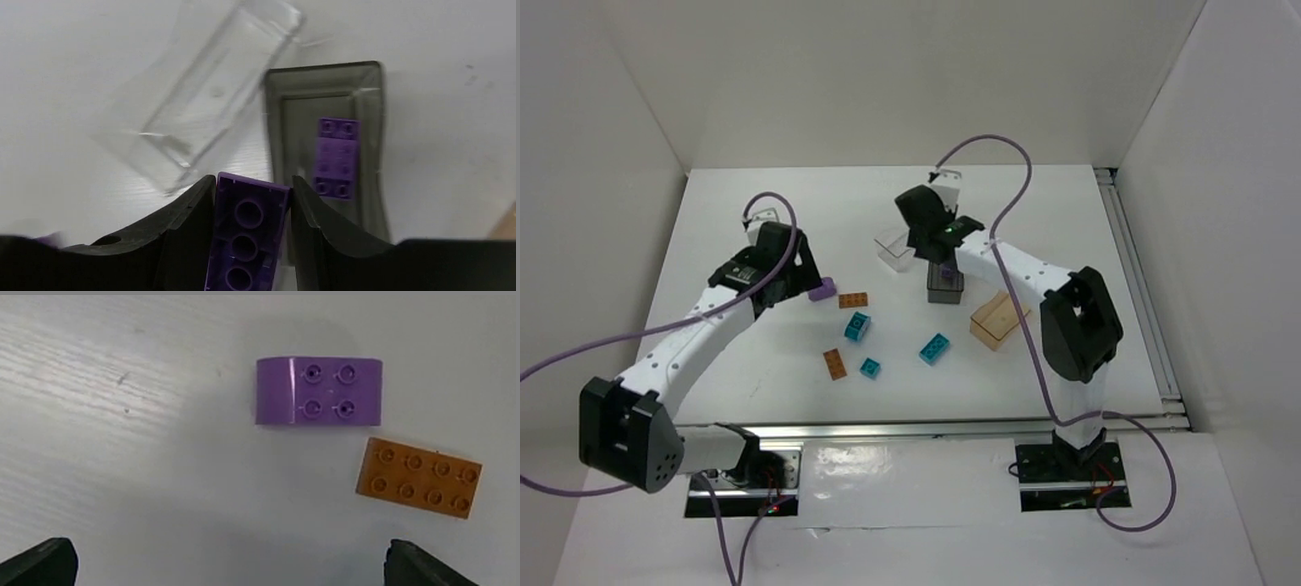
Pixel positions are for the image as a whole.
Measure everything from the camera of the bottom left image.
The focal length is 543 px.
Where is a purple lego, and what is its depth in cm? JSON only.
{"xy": [319, 393], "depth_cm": 25.3}
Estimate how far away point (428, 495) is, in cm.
28.6
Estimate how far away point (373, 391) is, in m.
0.26
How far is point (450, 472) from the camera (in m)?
0.29
